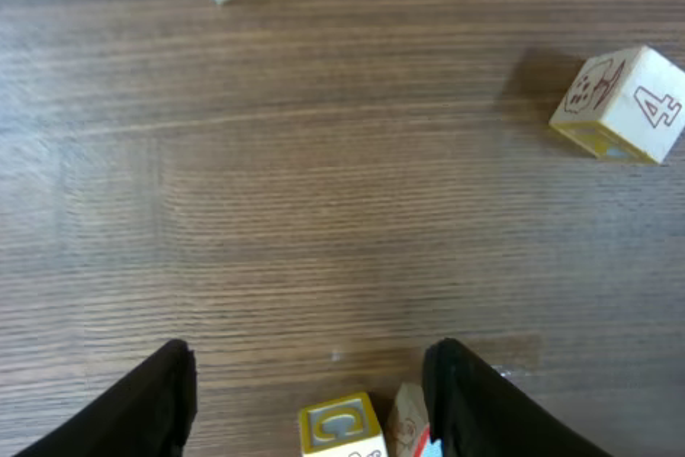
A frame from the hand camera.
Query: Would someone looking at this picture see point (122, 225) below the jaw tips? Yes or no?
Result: No.
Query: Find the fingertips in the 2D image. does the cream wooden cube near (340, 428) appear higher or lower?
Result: Lower.
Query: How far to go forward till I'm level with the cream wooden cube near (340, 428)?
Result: Approximately 5.1 cm.
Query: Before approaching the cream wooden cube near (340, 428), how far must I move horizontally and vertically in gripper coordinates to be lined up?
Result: 0.9 cm right, 8.5 cm down.
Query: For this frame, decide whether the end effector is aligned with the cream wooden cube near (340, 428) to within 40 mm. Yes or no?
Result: No.
